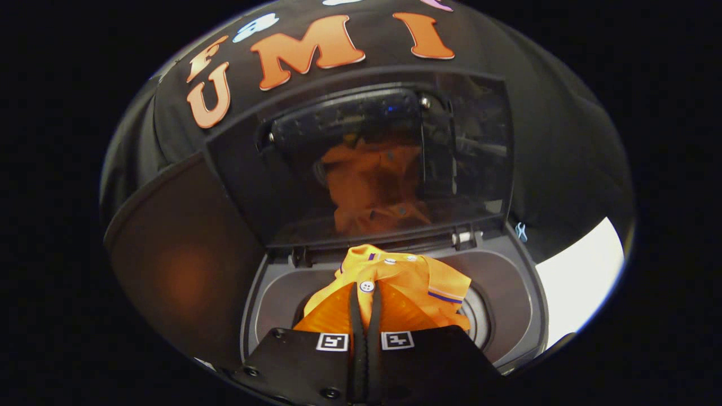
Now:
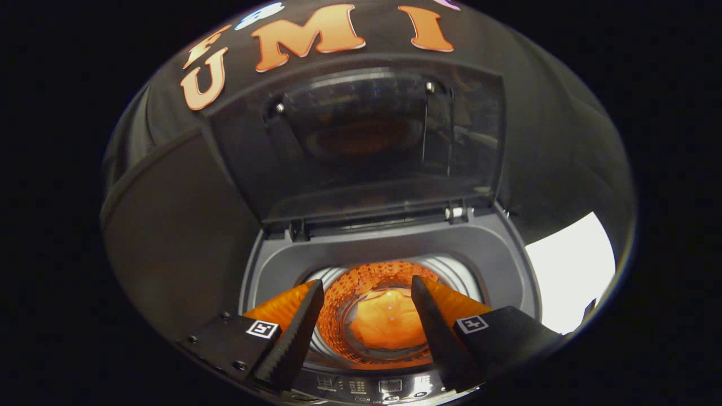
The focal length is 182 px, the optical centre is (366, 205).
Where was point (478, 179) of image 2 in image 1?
[486, 200]
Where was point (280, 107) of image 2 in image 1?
[271, 136]
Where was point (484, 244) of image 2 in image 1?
[493, 269]
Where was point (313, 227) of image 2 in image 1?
[315, 254]
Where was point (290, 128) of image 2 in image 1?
[283, 155]
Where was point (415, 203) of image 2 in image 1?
[420, 230]
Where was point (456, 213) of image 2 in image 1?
[463, 238]
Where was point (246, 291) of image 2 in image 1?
[247, 316]
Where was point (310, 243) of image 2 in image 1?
[312, 269]
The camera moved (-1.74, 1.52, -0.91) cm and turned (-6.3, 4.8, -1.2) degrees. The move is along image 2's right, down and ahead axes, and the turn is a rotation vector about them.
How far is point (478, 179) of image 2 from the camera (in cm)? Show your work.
Same point in image 1: (486, 200)
Lens distortion: too large to triangulate
Estimated depth ≈ 22.7 cm
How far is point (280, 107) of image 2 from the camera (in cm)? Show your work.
Same point in image 1: (271, 136)
Lens distortion: too large to triangulate
Estimated depth ≈ 16.7 cm
